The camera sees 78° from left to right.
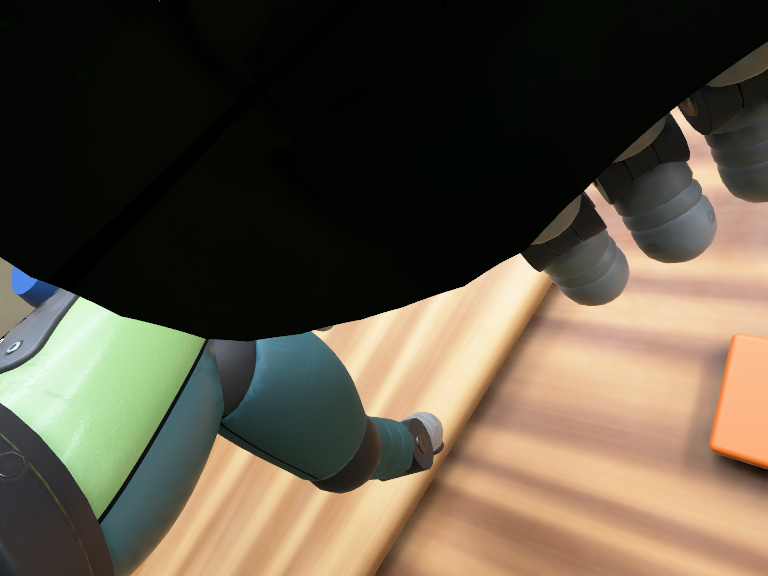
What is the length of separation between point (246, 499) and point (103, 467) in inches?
16.40

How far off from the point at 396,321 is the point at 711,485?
0.778ft

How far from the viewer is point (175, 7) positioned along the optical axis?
0.03 metres

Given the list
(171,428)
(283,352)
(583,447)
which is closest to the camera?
(171,428)

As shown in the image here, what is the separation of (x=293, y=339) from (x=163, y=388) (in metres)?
0.03

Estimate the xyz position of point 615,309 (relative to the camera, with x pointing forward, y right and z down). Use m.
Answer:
(0.334, 0.163, 0.015)

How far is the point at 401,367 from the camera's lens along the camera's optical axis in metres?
0.39

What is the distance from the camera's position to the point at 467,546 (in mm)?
341

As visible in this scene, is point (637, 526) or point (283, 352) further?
point (637, 526)

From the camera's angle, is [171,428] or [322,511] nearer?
[171,428]

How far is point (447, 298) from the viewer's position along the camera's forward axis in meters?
0.38

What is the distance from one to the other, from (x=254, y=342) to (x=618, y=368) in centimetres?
29.4

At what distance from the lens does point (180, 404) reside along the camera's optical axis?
79 mm

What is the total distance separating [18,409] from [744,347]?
0.33m

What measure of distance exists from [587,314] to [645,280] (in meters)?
0.04

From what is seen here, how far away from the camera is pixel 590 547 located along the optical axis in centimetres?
30.0

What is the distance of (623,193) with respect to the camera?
87 millimetres

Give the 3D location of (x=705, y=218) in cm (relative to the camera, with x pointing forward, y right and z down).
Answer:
(8.5, 5.7, -1.2)

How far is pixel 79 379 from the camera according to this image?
0.07 meters

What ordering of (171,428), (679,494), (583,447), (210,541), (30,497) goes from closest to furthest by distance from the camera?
(30,497) → (171,428) → (679,494) → (583,447) → (210,541)

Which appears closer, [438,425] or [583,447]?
[438,425]

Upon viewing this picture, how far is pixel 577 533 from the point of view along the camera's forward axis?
1.004 feet

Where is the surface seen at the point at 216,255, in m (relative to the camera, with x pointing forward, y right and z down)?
(0.023, -0.008, -0.002)
